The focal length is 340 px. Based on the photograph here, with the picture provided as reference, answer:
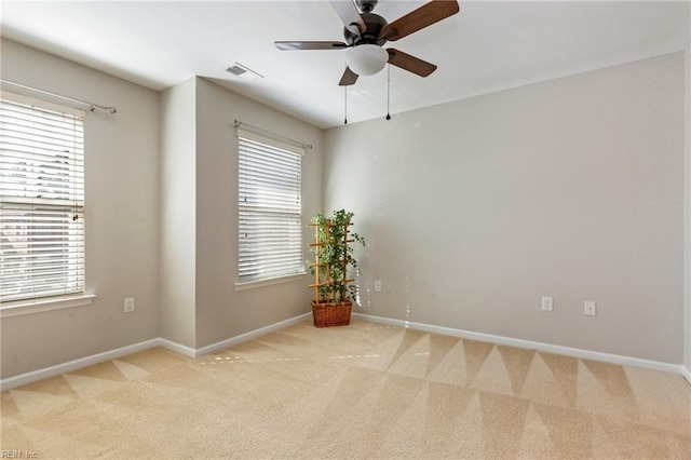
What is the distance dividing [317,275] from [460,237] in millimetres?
1714

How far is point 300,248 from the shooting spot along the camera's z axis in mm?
4430

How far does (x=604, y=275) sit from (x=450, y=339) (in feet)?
4.91

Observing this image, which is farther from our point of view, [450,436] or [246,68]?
[246,68]

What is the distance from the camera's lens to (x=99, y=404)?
225 cm

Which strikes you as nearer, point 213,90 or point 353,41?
point 353,41

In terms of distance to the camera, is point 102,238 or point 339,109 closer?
point 102,238

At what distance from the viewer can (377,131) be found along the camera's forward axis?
4258 millimetres

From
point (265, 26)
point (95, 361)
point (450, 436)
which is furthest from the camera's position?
point (95, 361)

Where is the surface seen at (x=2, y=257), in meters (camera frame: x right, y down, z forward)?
(-2.49, 0.20, 2.46)

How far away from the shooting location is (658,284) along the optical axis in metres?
2.76

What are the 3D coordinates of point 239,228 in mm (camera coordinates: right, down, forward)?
(-1119, -17, 3564)

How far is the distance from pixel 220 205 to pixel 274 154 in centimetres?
100

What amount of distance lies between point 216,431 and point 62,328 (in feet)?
5.81

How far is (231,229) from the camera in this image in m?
3.47

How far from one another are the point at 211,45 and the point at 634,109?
350cm

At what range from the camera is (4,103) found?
2471mm

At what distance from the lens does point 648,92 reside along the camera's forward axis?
9.19 ft

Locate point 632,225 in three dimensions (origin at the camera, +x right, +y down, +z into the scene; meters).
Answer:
(2.41, -0.04, 2.85)

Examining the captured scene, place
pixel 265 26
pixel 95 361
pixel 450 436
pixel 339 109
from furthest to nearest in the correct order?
pixel 339 109, pixel 95 361, pixel 265 26, pixel 450 436

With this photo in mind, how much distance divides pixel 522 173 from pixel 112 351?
4167 millimetres

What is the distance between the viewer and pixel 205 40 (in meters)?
2.53

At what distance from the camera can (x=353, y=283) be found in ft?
14.5
